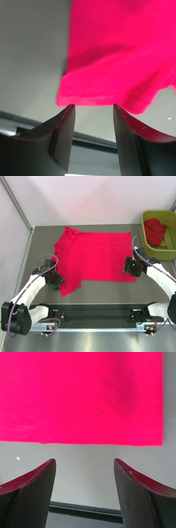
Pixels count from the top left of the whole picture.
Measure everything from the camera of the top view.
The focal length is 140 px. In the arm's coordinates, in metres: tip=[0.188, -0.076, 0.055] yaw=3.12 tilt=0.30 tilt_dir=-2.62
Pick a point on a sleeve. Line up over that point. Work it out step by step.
Sleeve: pixel (102, 84)
Going straight down, the gripper lands at: (84, 78)
Error right in the picture ≈ 0.024 m
Error up in the picture ≈ -0.014 m
Picture right, in the arm's axes = (cos(yaw), sin(yaw)) = (cos(3.12), sin(3.12)) = (-1.000, 0.022)
Picture up, in the arm's axes = (-sin(yaw), cos(yaw)) = (-0.022, -1.000)
Move = error right × picture right + error up × picture up = 0.024 × (-1.000, 0.022) + (-0.014) × (-0.022, -1.000) = (-0.024, 0.015) m
Target = tip + move = (0.188, -0.076) + (-0.024, 0.015) = (0.164, -0.061) m
Distance to move = √((-0.024)² + 0.015²) = 0.028 m
Already lined up (within 0.02 m)? 0.028 ≥ 0.02, so no
